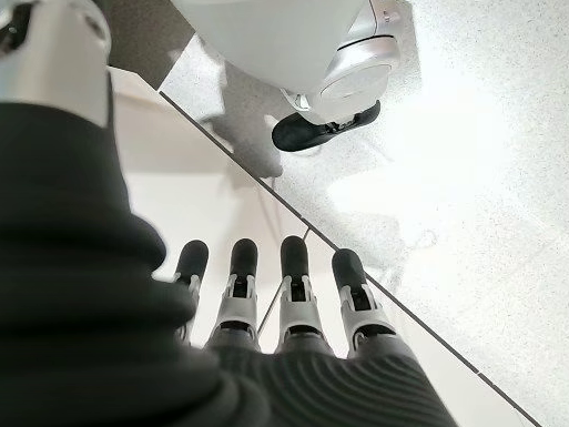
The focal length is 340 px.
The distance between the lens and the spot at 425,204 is 61 cm.
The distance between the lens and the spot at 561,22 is 53 cm.
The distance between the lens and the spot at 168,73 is 57 cm.
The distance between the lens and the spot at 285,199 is 63 cm.
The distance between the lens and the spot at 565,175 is 58 cm.
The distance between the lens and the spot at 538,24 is 53 cm.
